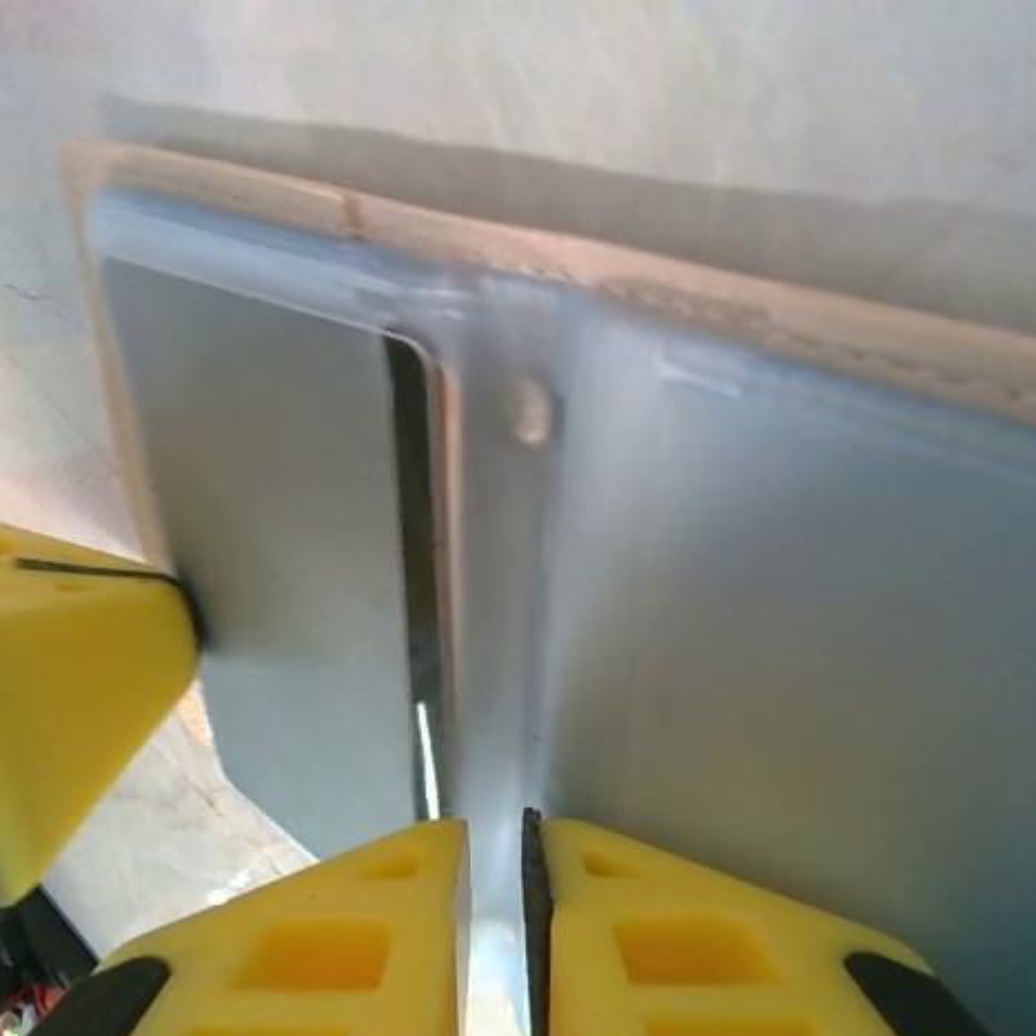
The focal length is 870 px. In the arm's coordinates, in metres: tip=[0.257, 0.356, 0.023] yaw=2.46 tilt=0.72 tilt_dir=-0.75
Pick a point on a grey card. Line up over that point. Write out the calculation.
Grey card: at (265, 489)
Spot straight below the gripper: (551, 819)
Error right in the picture ≈ -0.047 m
Error up in the picture ≈ 0.030 m
Picture right, in the arm's axes = (cos(yaw), sin(yaw)) = (cos(2.46), sin(2.46)) = (-0.777, 0.630)
Picture up, in the arm's axes = (-sin(yaw), cos(yaw)) = (-0.630, -0.777)
Move = error right × picture right + error up × picture up = -0.047 × (-0.777, 0.630) + 0.030 × (-0.630, -0.777) = (0.018, -0.053) m
Target = tip + move = (0.257, 0.356) + (0.018, -0.053) = (0.275, 0.303) m
Distance to move = √(0.018² + (-0.053)²) = 0.056 m
Lined up already (within 0.02 m)? 0.056 ≥ 0.02, so no
